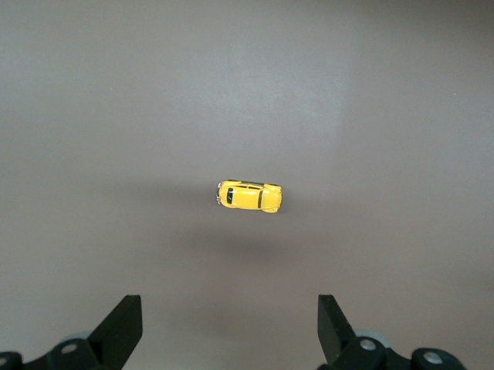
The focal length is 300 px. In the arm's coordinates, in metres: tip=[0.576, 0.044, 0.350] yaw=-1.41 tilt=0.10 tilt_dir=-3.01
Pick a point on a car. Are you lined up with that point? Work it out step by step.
Car: pixel (248, 196)
Going straight down, the gripper lands at: (243, 188)
Gap right in the picture ~ 0.009 m
Gap up in the picture ~ -0.014 m
Picture right, in the arm's axes = (cos(yaw), sin(yaw)) = (cos(-1.41), sin(-1.41)) = (0.160, -0.987)
Picture up, in the arm's axes = (-sin(yaw), cos(yaw)) = (0.987, 0.160)
Move = gap right * picture right + gap up * picture up = 0.009 * (0.160, -0.987) + (-0.014) * (0.987, 0.160) = (-0.012, -0.011) m
New position = tip + move = (0.576, 0.044) + (-0.012, -0.011) = (0.564, 0.033) m
Length of the move = sqrt((-0.012)**2 + (-0.011)**2) = 0.016 m
Lined up (within 0.02 m)? 0.016 < 0.02, so yes
